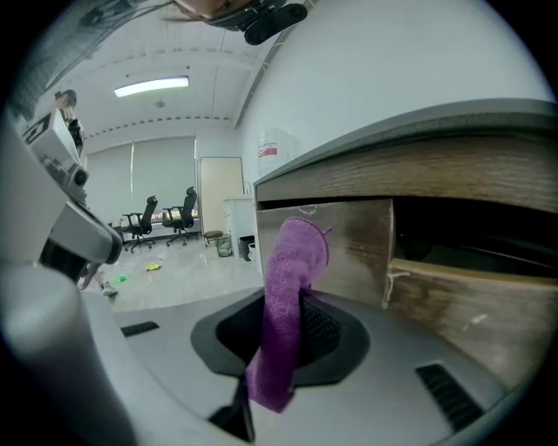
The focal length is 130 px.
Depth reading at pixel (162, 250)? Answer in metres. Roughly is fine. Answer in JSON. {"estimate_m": 2.0}
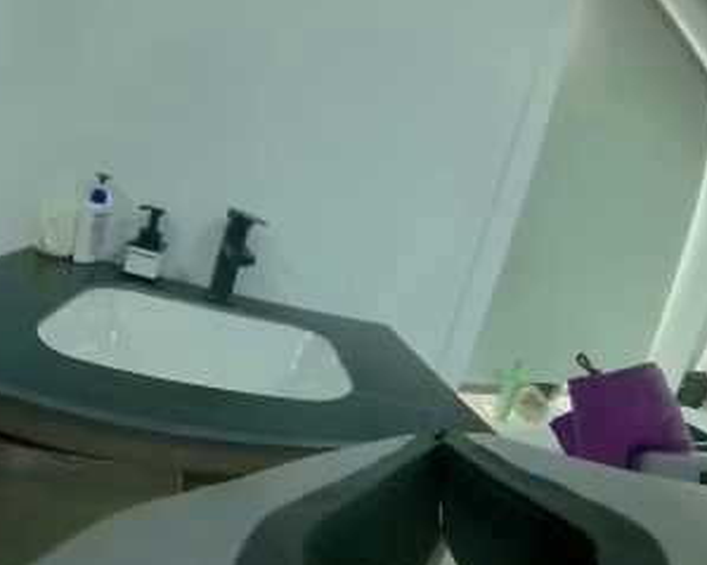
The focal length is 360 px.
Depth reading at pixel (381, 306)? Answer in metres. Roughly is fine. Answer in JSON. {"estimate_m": 0.9}
